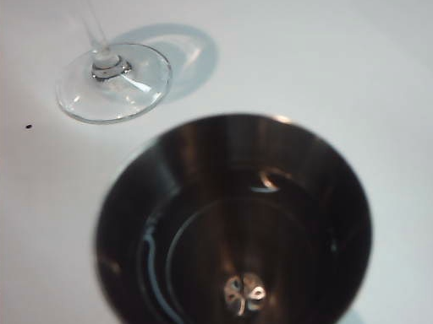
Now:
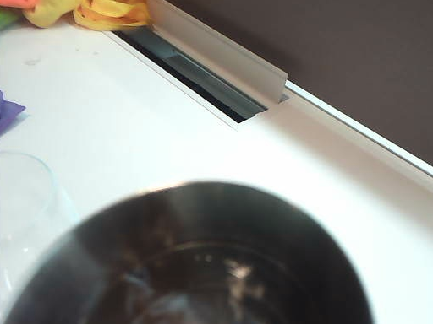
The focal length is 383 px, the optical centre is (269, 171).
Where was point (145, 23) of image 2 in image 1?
out of view
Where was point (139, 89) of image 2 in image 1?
out of view
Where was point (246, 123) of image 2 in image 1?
out of view
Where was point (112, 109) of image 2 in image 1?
out of view
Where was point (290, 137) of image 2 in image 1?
out of view
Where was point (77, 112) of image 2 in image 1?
out of view
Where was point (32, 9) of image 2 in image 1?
out of view
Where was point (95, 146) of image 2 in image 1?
out of view
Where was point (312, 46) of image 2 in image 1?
out of view
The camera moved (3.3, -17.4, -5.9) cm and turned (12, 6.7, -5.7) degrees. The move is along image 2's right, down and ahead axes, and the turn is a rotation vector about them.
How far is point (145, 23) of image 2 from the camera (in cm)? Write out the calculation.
Same point in image 1: out of view, so can't triangulate
Estimated depth ≈ 74.7 cm
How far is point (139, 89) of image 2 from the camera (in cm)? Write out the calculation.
Same point in image 1: out of view, so can't triangulate
Estimated depth ≈ 60.2 cm
